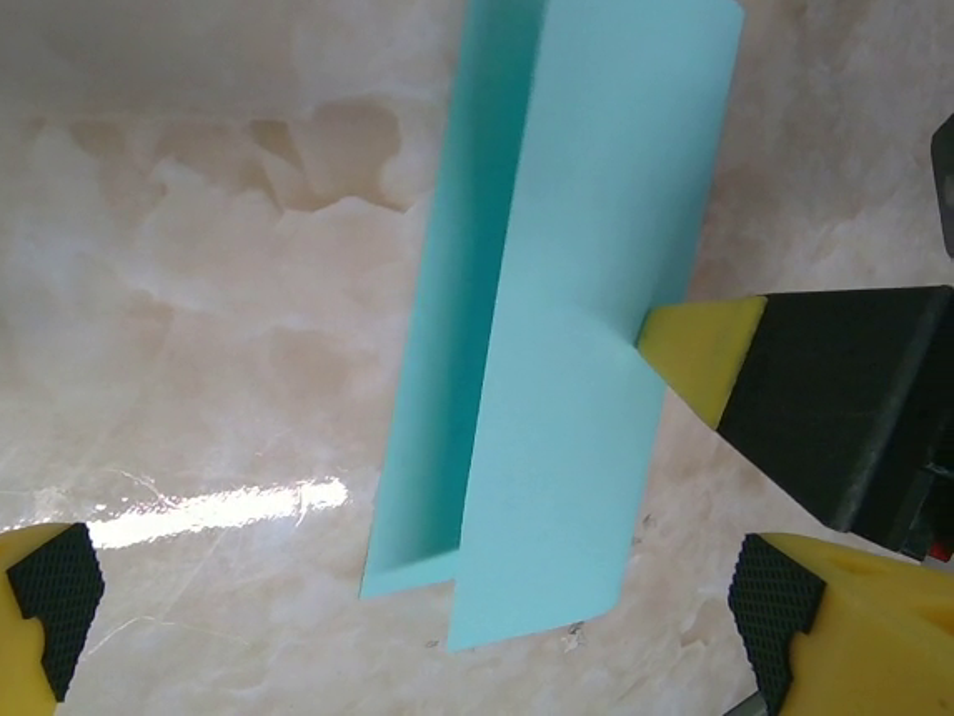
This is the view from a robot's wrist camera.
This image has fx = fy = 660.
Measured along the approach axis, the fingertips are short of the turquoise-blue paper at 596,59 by 11.3 centimetres.
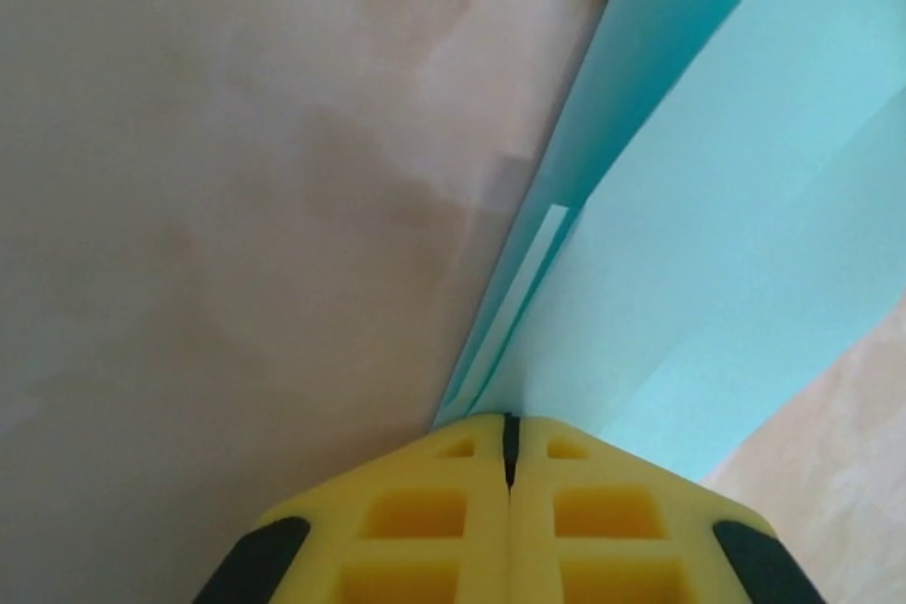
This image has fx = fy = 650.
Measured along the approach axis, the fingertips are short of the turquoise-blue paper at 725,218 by 2.1 centimetres.
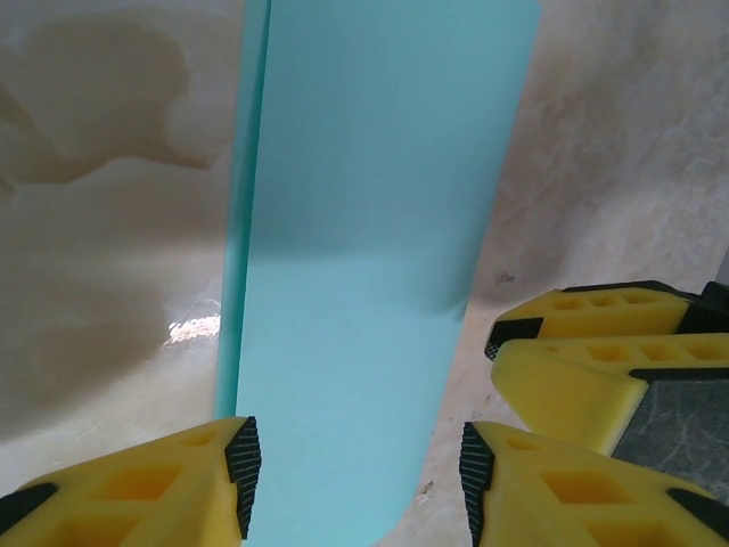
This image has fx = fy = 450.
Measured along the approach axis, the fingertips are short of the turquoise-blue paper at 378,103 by 5.6 centimetres.
